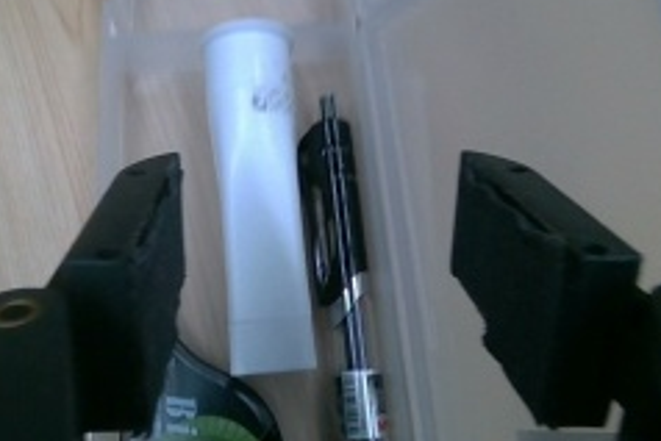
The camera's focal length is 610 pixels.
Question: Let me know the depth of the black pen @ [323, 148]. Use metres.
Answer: About 0.165m.

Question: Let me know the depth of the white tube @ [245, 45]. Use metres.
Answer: About 0.160m.

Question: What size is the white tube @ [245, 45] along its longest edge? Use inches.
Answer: About 3.5in.

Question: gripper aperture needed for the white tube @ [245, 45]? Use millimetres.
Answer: About 20mm.

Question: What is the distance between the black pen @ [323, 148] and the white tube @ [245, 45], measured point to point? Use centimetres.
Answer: About 3.5cm.

